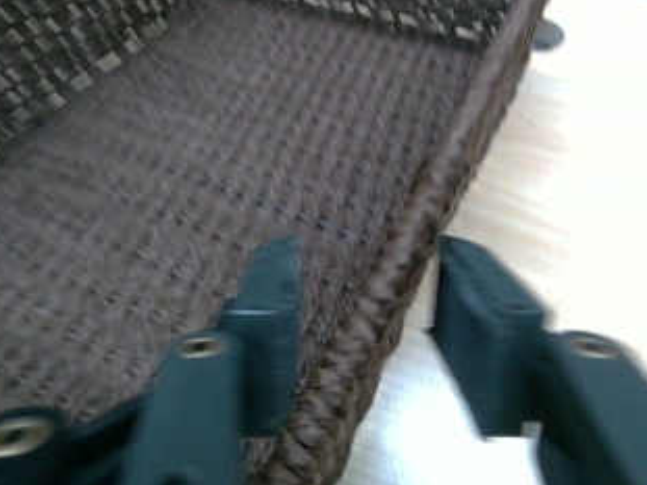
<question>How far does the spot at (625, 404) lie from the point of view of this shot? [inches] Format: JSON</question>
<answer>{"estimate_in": 2.2}</answer>
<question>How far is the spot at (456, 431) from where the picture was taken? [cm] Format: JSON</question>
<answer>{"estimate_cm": 18.2}</answer>
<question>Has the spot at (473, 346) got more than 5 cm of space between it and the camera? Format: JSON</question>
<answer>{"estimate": true}</answer>
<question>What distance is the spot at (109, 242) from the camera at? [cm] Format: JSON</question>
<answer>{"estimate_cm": 22.4}</answer>
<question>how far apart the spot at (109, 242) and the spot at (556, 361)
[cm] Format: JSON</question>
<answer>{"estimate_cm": 21.2}</answer>
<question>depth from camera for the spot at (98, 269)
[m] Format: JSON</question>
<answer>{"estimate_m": 0.215}</answer>
